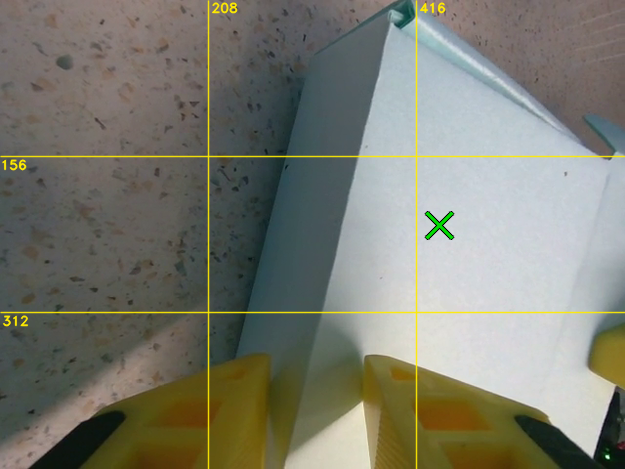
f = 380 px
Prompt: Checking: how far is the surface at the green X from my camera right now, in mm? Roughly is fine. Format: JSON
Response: {"answer_mm": 104}

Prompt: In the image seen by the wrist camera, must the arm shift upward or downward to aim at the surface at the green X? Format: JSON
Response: {"answer": "up"}

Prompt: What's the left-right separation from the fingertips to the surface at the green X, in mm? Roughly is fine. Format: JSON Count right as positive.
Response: {"right_mm": 33}

